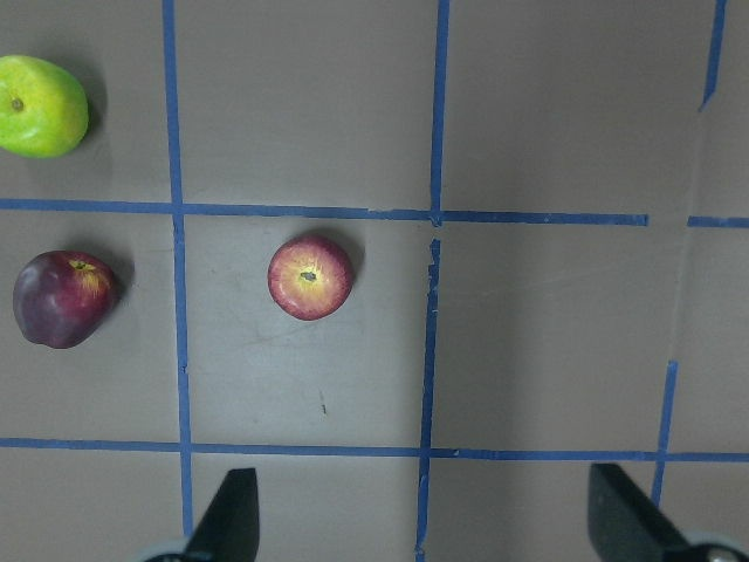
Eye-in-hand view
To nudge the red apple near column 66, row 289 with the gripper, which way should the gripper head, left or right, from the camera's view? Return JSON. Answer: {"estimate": "left"}
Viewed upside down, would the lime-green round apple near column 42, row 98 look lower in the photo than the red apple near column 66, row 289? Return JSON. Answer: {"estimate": "yes"}
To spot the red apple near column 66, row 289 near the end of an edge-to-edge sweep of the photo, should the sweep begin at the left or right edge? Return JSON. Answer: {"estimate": "right"}
